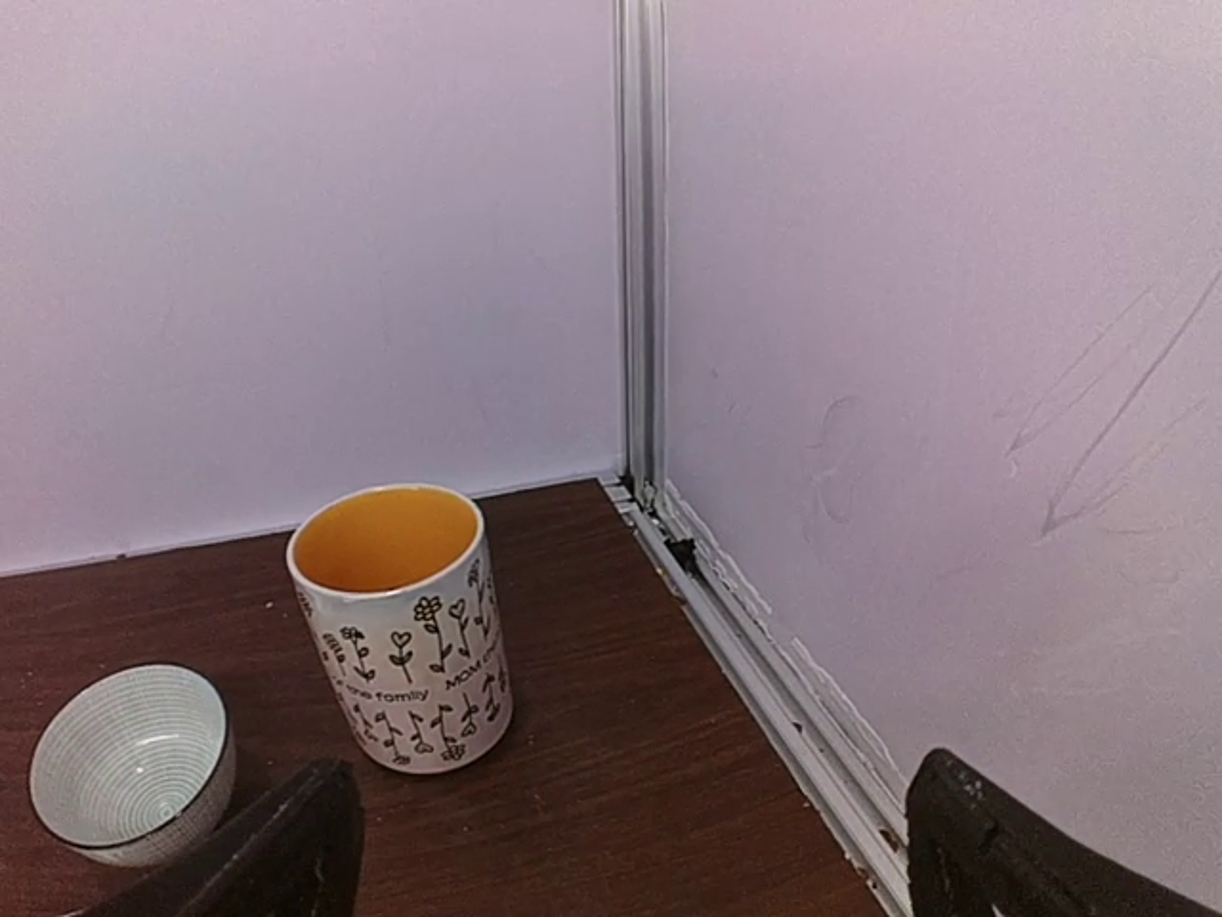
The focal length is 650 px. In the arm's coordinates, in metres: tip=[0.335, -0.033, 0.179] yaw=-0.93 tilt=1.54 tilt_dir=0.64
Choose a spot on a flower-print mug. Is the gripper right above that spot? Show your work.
Flower-print mug: at (388, 564)
Spot straight below the gripper: below the picture
Error right in the picture: about -0.121 m
Error up in the picture: about 0.191 m
Picture right, in the arm's axes = (cos(yaw), sin(yaw)) = (cos(-0.93), sin(-0.93)) = (0.598, -0.802)
Picture up, in the arm's axes = (-sin(yaw), cos(yaw)) = (0.802, 0.598)
Move = error right * picture right + error up * picture up = -0.121 * (0.598, -0.802) + 0.191 * (0.802, 0.598) = (0.081, 0.211) m
New position = tip + move = (0.335, -0.033) + (0.081, 0.211) = (0.416, 0.178) m
Length of the move = sqrt(0.081^2 + 0.211^2) = 0.226 m
Lined up (within 0.02 m)? 0.226 >= 0.02, so no
